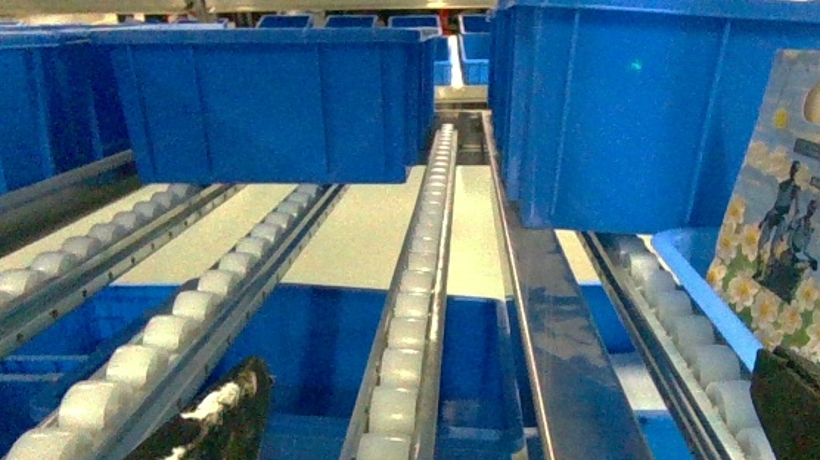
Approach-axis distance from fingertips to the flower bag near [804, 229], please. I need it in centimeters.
18.2
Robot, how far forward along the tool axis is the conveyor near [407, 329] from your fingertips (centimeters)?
21.4
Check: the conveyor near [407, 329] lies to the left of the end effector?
Yep
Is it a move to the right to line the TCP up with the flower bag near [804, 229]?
Yep
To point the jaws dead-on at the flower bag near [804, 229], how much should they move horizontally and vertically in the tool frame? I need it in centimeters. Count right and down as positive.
[16.0, 7.4]
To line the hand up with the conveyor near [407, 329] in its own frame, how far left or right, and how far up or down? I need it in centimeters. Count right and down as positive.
[-4.4, 16.3]
